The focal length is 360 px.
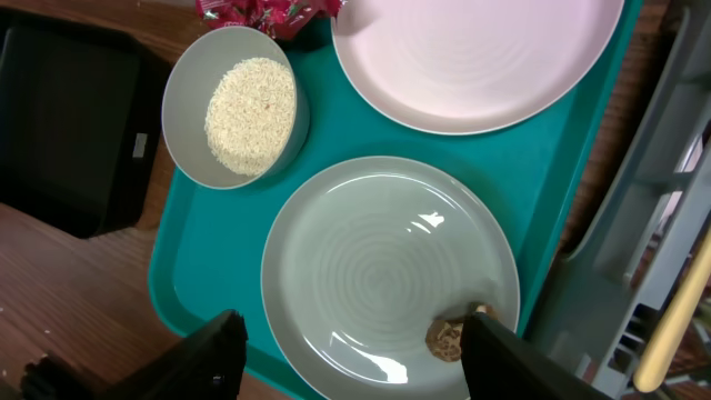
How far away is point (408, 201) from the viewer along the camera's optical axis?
263 millimetres

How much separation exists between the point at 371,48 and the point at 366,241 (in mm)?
147

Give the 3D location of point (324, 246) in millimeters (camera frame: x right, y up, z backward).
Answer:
(-22, -38, -286)

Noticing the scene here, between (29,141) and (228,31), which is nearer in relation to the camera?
(228,31)

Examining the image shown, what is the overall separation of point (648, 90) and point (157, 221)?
0.40 metres

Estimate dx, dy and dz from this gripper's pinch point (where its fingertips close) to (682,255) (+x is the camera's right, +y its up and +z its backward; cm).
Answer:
(12.8, 1.3, -4.4)

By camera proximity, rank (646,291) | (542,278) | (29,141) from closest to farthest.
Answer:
1. (646,291)
2. (542,278)
3. (29,141)

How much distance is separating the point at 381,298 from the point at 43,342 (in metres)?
0.39

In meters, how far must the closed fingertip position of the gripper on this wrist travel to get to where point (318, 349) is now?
0.21

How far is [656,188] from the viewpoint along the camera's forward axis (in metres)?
0.16

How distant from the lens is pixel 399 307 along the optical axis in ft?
0.88

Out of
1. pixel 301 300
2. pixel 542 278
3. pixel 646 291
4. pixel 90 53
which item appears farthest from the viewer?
pixel 90 53

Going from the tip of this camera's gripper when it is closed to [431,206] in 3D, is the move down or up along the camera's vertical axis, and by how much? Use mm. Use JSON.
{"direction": "up", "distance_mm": 29}

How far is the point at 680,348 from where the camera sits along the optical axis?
0.688 feet

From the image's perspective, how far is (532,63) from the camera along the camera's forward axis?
0.24 meters

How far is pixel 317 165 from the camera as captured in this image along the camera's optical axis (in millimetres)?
292

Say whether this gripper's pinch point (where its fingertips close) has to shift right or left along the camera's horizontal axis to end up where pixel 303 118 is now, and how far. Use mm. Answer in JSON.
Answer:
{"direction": "left", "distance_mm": 36}

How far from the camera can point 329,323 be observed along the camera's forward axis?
0.28 m

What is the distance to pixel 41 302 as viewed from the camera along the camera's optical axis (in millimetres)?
397

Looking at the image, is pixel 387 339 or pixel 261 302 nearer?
pixel 387 339

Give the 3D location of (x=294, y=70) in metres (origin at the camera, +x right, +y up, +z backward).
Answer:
(-0.048, 0.106, -0.298)

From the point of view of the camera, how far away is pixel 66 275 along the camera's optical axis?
38.5 centimetres

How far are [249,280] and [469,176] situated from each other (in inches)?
7.86

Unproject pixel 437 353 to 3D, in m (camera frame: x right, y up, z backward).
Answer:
(0.056, -0.103, -0.238)

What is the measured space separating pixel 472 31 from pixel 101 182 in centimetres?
37.3

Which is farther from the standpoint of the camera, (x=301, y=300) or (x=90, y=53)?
(x=90, y=53)

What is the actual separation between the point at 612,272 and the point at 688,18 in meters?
0.14
